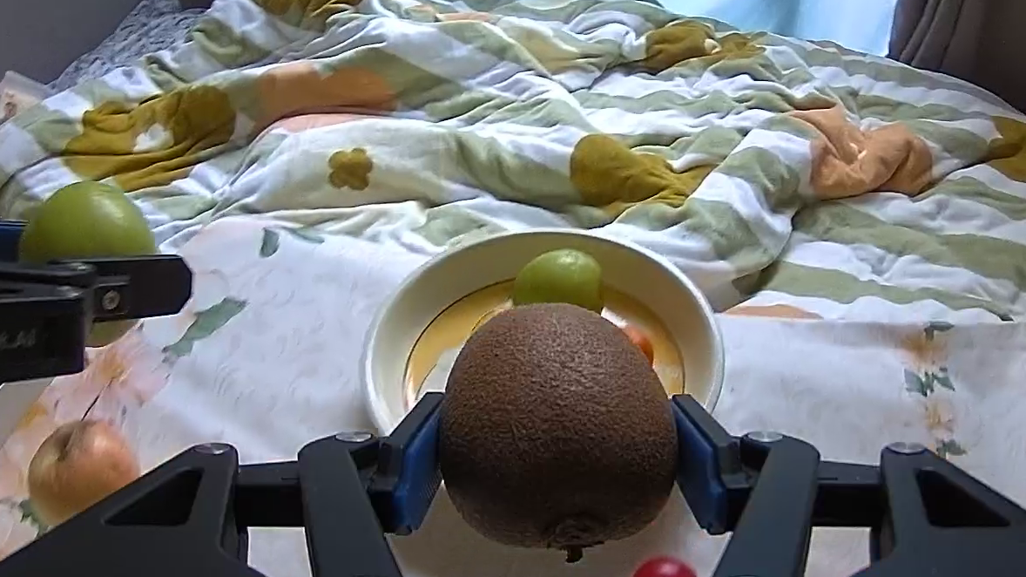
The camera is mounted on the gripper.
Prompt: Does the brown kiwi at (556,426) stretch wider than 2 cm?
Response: yep

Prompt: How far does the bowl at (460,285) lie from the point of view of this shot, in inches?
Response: 16.0 in

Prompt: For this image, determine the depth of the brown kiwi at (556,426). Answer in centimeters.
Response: 10.5 cm

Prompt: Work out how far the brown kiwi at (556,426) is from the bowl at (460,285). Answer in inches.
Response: 12.1 in

